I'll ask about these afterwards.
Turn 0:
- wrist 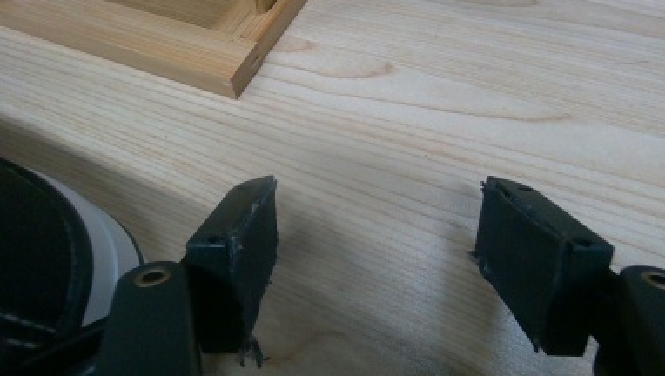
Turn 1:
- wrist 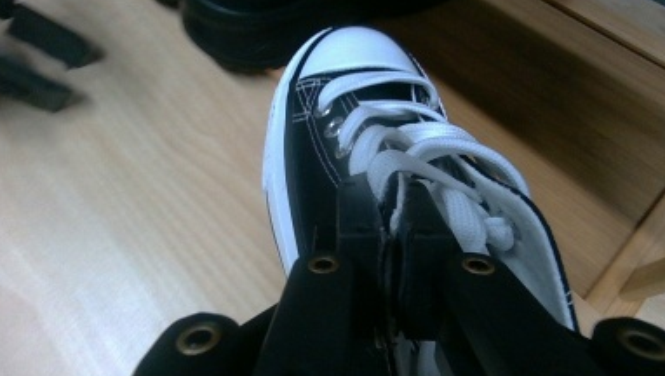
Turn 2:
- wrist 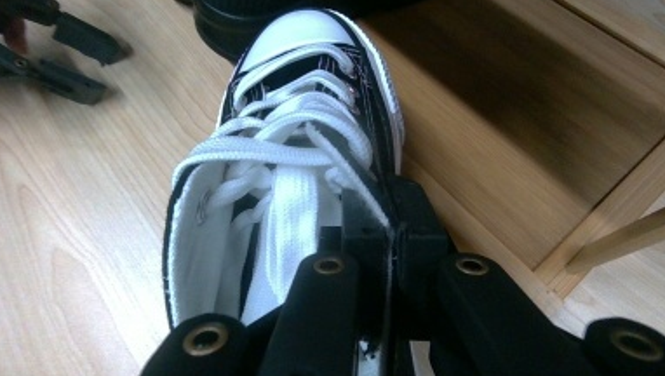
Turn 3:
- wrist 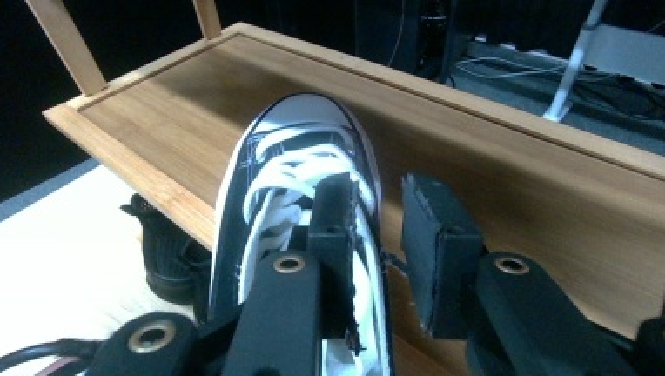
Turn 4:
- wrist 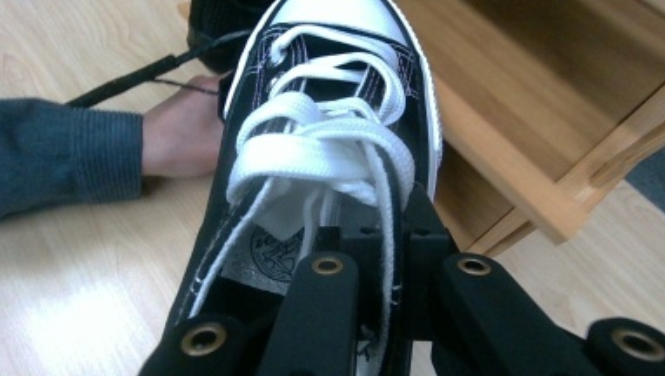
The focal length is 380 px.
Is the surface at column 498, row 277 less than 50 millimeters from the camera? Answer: no
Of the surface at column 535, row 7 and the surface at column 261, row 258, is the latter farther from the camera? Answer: no
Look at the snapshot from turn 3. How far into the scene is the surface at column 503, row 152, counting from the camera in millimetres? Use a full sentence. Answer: The surface at column 503, row 152 has a depth from the camera of 263 millimeters.
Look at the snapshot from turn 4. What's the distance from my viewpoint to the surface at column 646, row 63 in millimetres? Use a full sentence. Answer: The range from the camera to the surface at column 646, row 63 is 238 millimeters.
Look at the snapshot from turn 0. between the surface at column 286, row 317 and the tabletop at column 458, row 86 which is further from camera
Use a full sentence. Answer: Comparing the surface at column 286, row 317 with the tabletop at column 458, row 86, the object at greater depth is the tabletop at column 458, row 86.
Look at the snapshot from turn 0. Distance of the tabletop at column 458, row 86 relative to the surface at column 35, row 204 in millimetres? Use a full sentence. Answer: The real-world distance between the surface at column 35, row 204 and the tabletop at column 458, row 86 is approximately 130 millimeters.
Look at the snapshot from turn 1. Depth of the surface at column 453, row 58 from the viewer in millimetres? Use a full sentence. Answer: The camera is separated from the surface at column 453, row 58 by 262 millimeters.
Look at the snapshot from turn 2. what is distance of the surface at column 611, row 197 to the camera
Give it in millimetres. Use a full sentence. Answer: The surface at column 611, row 197 sits 224 millimeters from the camera.
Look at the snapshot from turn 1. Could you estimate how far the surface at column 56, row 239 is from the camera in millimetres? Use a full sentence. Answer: Along the camera's viewing axis, the surface at column 56, row 239 is 202 millimeters out.
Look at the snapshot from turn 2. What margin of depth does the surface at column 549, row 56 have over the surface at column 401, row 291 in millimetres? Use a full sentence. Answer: The distance from the camera to the surface at column 549, row 56 exceeds that to the surface at column 401, row 291 by 192 millimeters.
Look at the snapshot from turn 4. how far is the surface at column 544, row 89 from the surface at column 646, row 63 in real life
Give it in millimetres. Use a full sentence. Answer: Measured in 3D, the distance from the surface at column 646, row 63 to the surface at column 544, row 89 is 83 millimeters.
